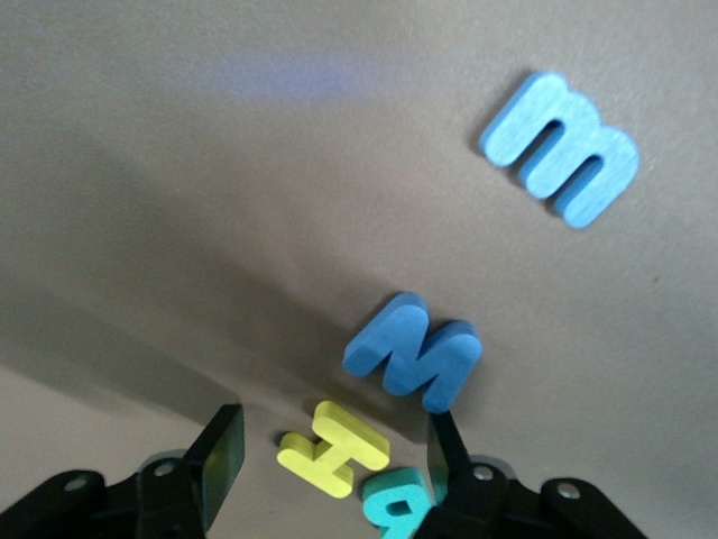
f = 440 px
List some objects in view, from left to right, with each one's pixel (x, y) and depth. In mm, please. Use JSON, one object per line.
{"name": "yellow letter H", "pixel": [324, 465], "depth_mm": 153}
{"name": "teal letter", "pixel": [396, 502], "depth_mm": 165}
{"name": "blue letter M", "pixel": [442, 362], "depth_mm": 133}
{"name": "blue letter M", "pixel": [605, 158], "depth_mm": 107}

